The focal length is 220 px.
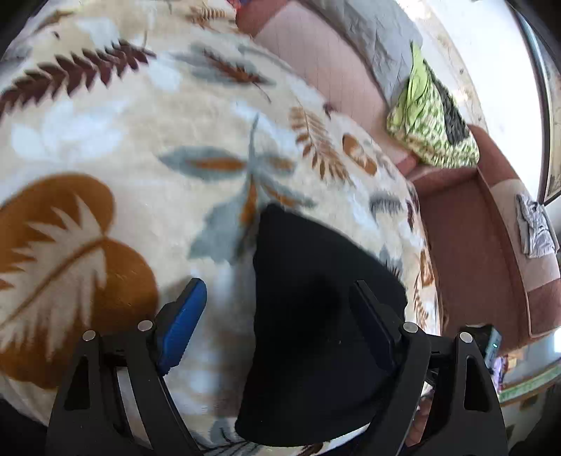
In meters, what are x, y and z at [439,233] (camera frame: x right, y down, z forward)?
(0.631, 0.017, 0.678)

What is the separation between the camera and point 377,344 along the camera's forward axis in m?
0.077

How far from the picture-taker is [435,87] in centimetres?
45.6

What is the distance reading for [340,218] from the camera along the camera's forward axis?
0.257m

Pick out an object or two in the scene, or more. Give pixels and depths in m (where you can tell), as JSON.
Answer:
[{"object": "cream blanket", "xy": [140, 140], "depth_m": 0.119}, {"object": "grey garment", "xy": [536, 224]}, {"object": "black pants", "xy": [315, 315], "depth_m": 0.134}, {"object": "green patterned cloth", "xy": [431, 122], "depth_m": 0.469}, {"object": "grey cushion", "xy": [379, 46]}, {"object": "brown sofa", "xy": [473, 245]}]

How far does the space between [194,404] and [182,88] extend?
0.812 ft

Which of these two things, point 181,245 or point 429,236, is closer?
point 181,245

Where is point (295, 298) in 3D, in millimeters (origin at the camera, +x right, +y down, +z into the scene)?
(11, 46, 137)

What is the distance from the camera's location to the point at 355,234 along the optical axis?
0.273 m

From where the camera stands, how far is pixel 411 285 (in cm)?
33.5

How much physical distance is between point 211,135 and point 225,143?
0.046ft

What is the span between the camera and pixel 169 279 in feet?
0.341

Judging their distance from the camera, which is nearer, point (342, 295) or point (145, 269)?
point (145, 269)

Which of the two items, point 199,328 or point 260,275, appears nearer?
point 199,328

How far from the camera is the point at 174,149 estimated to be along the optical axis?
0.446ft

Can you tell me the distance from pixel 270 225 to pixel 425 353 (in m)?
0.131

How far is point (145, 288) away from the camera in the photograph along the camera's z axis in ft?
0.304

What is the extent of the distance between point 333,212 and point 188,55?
0.881 feet
